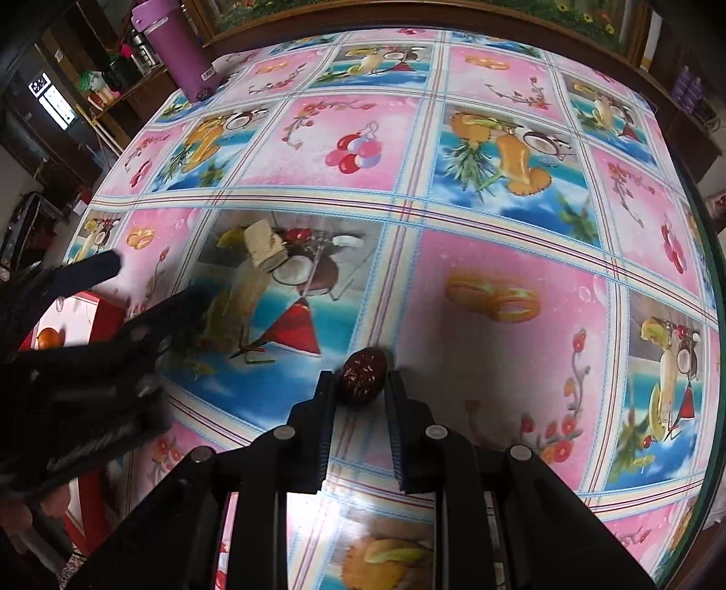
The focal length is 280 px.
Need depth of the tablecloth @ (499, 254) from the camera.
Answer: Approximately 5.4 in
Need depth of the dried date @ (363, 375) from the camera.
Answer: Approximately 4.4 in
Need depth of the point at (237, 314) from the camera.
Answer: Approximately 6.0 in
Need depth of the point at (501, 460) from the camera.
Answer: Approximately 2.5 in
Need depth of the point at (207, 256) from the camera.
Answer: Approximately 6.7 in
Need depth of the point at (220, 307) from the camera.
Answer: Approximately 6.1 in
